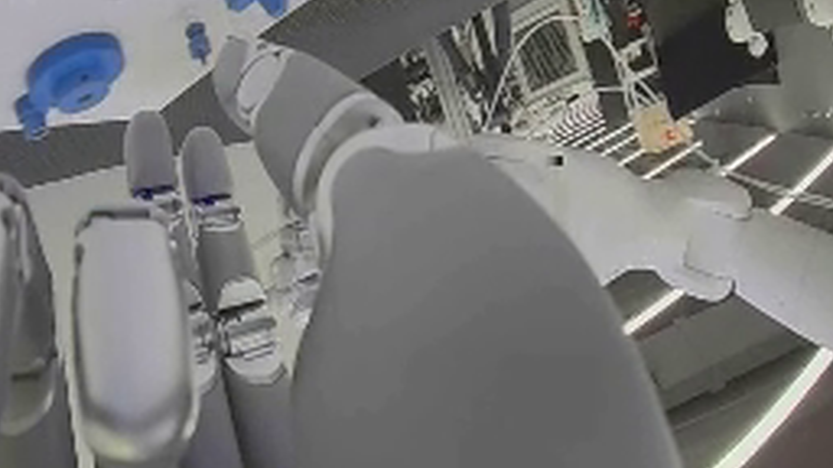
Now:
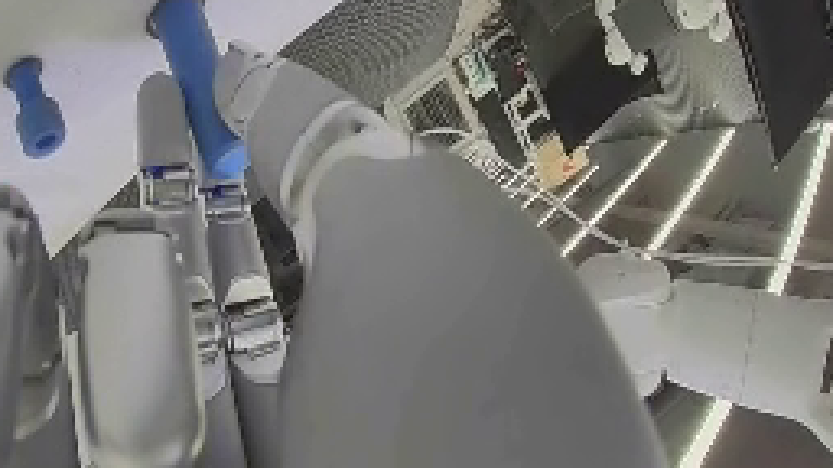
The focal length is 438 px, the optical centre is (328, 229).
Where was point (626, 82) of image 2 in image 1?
[742, 62]
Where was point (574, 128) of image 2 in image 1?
[682, 96]
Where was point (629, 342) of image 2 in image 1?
[706, 241]
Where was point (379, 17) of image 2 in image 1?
out of view
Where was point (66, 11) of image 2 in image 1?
out of view
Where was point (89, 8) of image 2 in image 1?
out of view
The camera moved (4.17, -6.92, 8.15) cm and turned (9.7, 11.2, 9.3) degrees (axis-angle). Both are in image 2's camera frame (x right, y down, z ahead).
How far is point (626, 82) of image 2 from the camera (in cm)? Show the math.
Match in image 1: (742, 62)
Lens distortion: too large to triangulate
Depth ~ 233.5 cm
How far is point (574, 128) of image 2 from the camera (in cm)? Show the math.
Match in image 1: (682, 96)
Lens distortion: too large to triangulate
Depth ~ 246.2 cm
